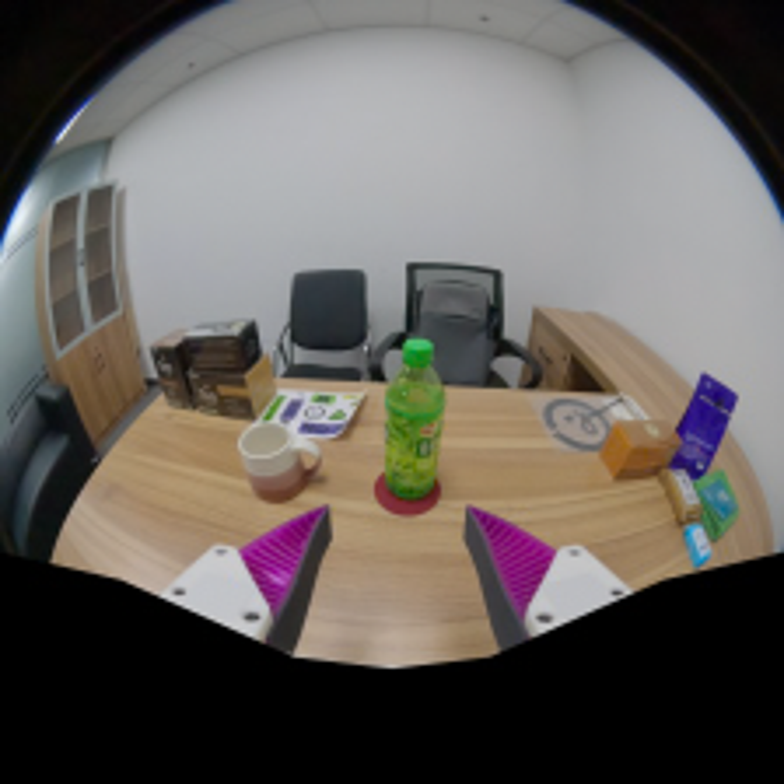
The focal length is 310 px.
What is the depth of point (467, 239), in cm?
140.7
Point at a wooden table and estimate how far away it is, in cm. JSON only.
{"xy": [176, 519], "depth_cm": 31.4}
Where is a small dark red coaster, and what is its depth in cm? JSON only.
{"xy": [407, 505], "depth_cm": 37.0}
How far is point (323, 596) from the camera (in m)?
0.260
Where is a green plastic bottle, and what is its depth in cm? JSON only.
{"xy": [414, 425], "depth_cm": 31.6}
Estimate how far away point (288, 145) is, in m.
1.150
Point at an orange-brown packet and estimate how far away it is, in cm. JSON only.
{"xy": [635, 442], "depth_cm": 34.6}
